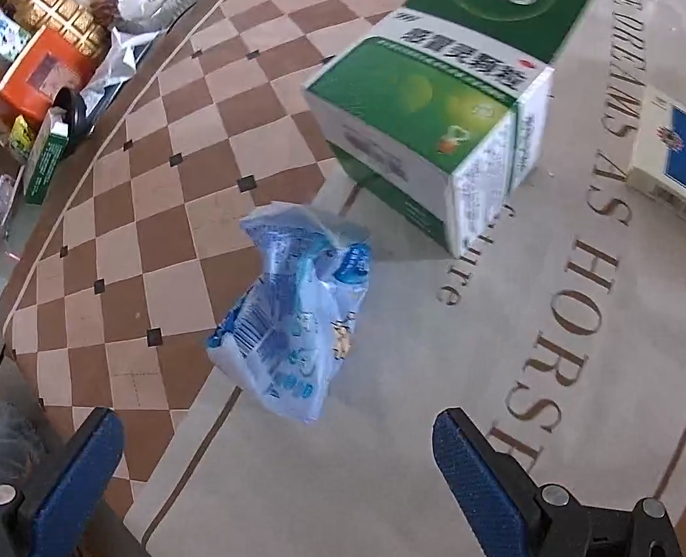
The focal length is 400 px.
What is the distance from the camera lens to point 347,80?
6.04 inches

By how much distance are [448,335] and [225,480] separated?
0.439 feet

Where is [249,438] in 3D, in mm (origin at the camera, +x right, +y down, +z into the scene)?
(-46, 82, 189)

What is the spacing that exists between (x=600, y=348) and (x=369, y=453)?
0.387 ft

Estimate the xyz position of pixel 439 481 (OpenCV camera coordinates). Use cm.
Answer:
(4.5, 8.7, 15.6)

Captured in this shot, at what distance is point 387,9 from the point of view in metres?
0.270

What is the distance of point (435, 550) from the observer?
0.144 metres

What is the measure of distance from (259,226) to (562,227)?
14.9 cm

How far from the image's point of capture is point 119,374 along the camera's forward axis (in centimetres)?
22.7

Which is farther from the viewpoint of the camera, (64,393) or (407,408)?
(64,393)

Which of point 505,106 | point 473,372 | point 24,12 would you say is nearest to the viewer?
point 505,106

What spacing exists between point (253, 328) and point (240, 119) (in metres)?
0.172

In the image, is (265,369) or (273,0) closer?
(265,369)

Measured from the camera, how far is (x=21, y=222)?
1.120 feet

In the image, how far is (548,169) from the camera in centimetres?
19.0

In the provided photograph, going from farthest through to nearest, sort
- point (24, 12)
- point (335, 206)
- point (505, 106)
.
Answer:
point (24, 12) → point (335, 206) → point (505, 106)

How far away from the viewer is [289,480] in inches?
6.90

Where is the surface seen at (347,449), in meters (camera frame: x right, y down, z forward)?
(0.004, 0.079, 0.174)

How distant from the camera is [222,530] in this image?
0.174m

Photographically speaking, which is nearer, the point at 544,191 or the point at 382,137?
the point at 382,137

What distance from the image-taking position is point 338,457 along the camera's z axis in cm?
17.3

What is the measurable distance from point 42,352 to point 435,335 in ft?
0.994

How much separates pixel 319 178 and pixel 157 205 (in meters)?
0.126
